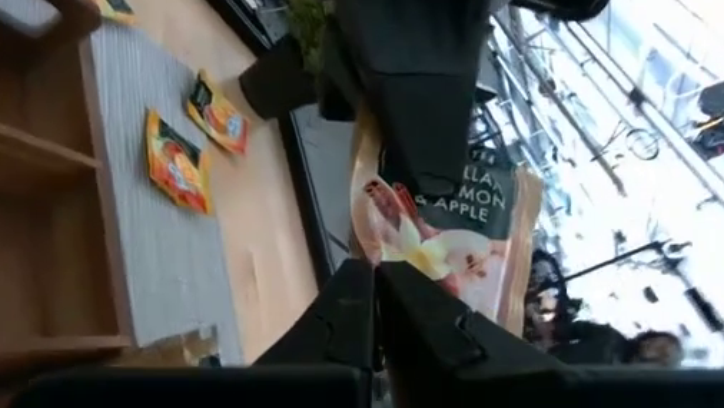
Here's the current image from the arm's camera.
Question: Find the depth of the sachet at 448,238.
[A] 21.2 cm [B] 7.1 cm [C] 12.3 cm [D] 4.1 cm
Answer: C

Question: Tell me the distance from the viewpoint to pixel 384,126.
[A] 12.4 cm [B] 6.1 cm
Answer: A

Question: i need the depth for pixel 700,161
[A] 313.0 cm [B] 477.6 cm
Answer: A

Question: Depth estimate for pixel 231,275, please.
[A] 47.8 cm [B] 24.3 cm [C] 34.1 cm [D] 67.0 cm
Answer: C

